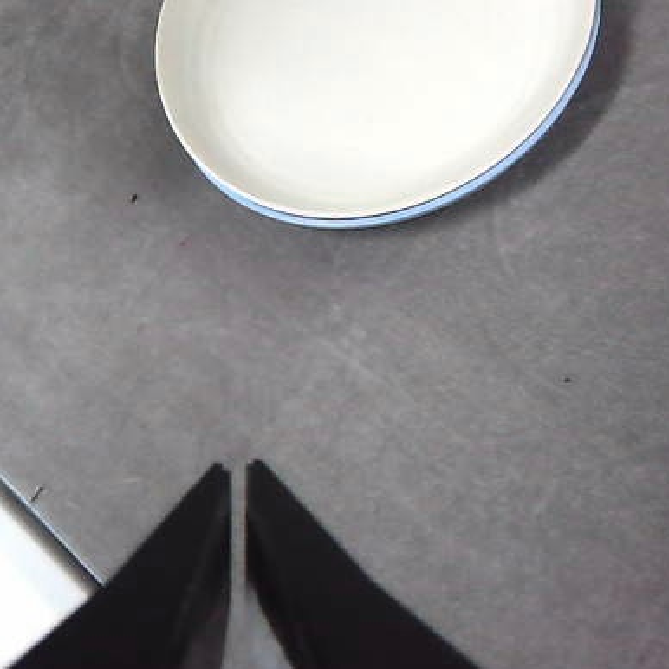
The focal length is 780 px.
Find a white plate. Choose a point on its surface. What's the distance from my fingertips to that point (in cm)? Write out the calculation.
Where the fingertips would meet: at (240, 488), depth ≈ 12.3 cm
White plate: at (368, 47), depth ≈ 38.7 cm
Forward = object depth - fingertip depth = 38.7 - 12.3 = 26.4 cm
Right of the fingertips ≈ 6.5 cm
Down from the fingertips ≈ -15.5 cm
Distance = √(forward² + right² + down²) = √(26.4² + 6.5² + (-15.5)²) = 31.3 cm
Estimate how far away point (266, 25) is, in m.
0.413
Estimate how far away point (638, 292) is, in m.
0.307
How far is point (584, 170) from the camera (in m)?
0.333
